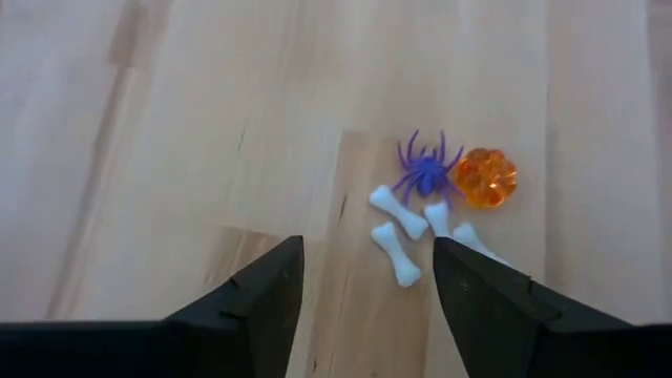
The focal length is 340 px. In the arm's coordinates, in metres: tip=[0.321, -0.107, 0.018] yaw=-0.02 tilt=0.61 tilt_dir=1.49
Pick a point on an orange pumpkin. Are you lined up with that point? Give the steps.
Orange pumpkin: pixel (485, 177)
Where the gripper would land if lowered straight down: (363, 257)
Gap right in the image ≈ 0.048 m
Gap up in the image ≈ 0.029 m
Image right, in the arm's axes = (cos(yaw), sin(yaw)) = (cos(-0.02), sin(-0.02)) = (1.000, -0.020)
Image up, in the arm's axes = (-sin(yaw), cos(yaw)) = (0.020, 1.000)
Move = gap right × image right + gap up × image up = 0.048 × (1.000, -0.020) + 0.029 × (0.020, 1.000) = (0.049, 0.028) m
New position = tip + move = (0.321, -0.107) + (0.049, 0.028) = (0.370, -0.079) m
Length of the move = √(0.049² + 0.028²) = 0.056 m
Lined up (within 0.02 m)? 0.056 ≥ 0.02, so no
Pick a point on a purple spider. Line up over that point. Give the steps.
Purple spider: pixel (425, 169)
Where the gripper would land if lowered straight down: (363, 257)
Gap right in the image ≈ 0.026 m
Gap up in the image ≈ 0.035 m
Image right, in the arm's axes = (cos(yaw), sin(yaw)) = (cos(-0.02), sin(-0.02)) = (1.000, -0.020)
Image up, in the arm's axes = (-sin(yaw), cos(yaw)) = (0.020, 1.000)
Move = gap right × image right + gap up × image up = 0.026 × (1.000, -0.020) + 0.035 × (0.020, 1.000) = (0.027, 0.034) m
New position = tip + move = (0.321, -0.107) + (0.027, 0.034) = (0.348, -0.073) m
Length of the move = √(0.027² + 0.034²) = 0.043 m
Already lined up (within 0.02 m)? 0.043 ≥ 0.02, so no
